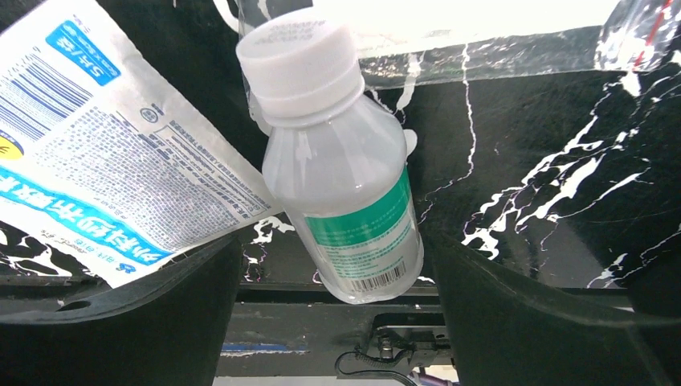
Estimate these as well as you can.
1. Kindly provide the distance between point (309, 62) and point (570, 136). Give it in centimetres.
11.3 cm
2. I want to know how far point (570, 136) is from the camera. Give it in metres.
0.139 m
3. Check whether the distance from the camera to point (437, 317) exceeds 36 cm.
no
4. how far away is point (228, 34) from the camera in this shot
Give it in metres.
0.106 m
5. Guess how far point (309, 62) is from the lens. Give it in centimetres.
8.6 cm
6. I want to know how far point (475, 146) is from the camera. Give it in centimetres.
14.0 cm
